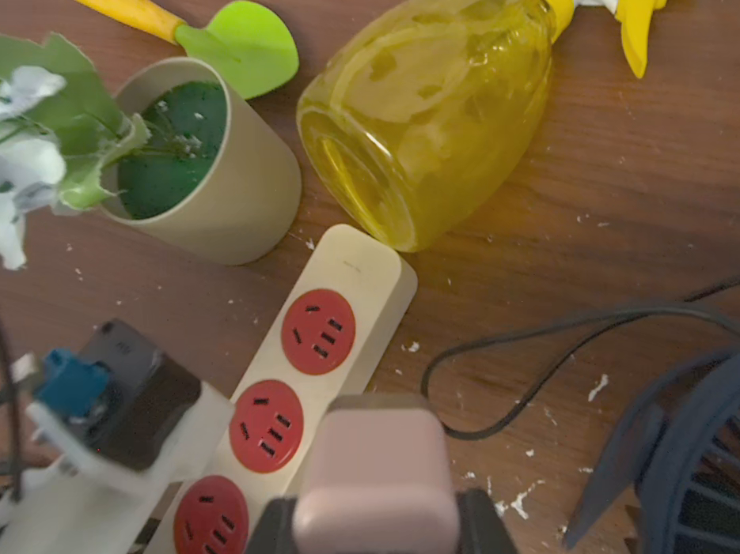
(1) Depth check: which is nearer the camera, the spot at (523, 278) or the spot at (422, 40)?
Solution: the spot at (422, 40)
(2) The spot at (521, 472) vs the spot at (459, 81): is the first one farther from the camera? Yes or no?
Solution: yes
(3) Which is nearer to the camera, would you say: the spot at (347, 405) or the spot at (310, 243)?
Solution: the spot at (347, 405)
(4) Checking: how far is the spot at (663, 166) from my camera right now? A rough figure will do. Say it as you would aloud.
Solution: twenty-four centimetres
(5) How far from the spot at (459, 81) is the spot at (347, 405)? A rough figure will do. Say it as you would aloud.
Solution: fourteen centimetres
